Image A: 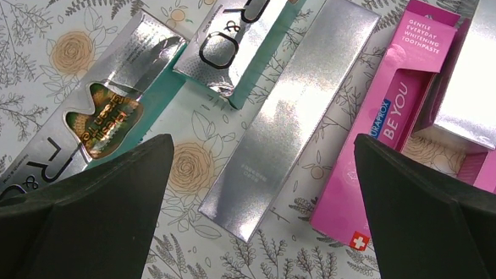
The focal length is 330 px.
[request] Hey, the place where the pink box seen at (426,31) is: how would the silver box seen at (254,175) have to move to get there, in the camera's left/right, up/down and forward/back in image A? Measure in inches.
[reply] right: 4.5 in, then up: 3.6 in, then forward: 0.7 in
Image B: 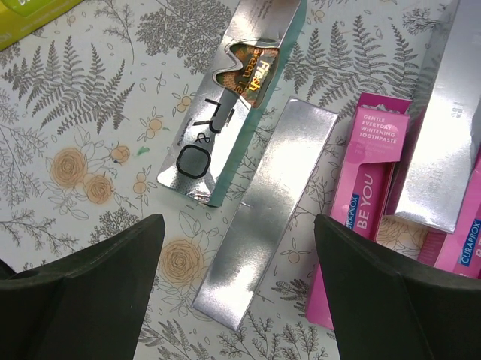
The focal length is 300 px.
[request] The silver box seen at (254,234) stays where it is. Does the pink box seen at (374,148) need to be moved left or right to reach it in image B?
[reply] left
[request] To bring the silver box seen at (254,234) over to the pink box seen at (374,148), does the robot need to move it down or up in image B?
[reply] up
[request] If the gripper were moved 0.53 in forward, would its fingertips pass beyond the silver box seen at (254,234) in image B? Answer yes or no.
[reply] no
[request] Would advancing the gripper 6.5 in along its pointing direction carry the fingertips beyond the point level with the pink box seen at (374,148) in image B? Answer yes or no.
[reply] yes
